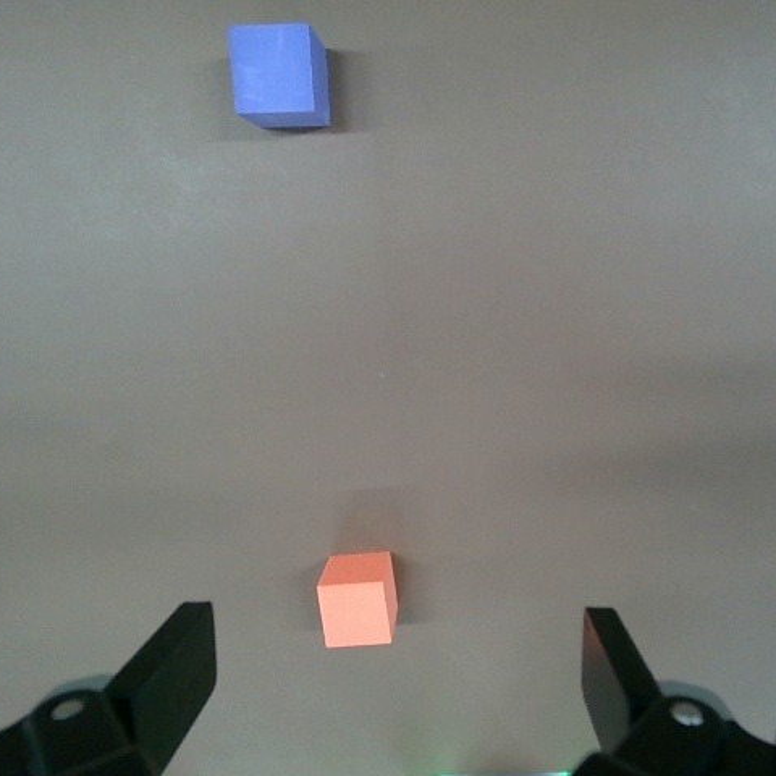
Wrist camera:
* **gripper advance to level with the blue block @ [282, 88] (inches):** 13
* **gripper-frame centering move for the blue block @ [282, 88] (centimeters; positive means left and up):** 11, 25
